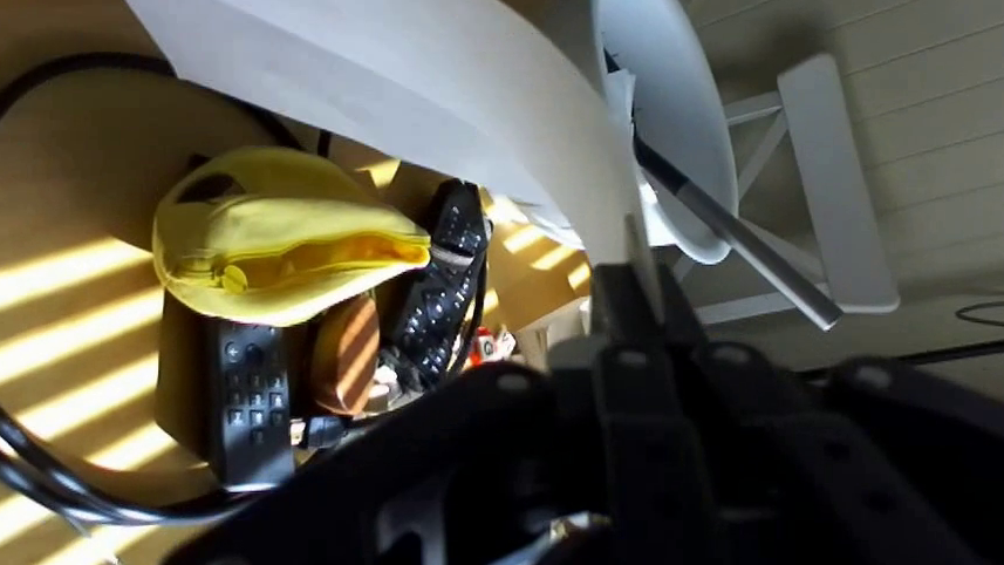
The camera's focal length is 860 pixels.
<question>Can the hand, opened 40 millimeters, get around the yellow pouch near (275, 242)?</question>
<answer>no</answer>
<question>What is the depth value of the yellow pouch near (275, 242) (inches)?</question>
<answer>Looks like 17 inches.</answer>
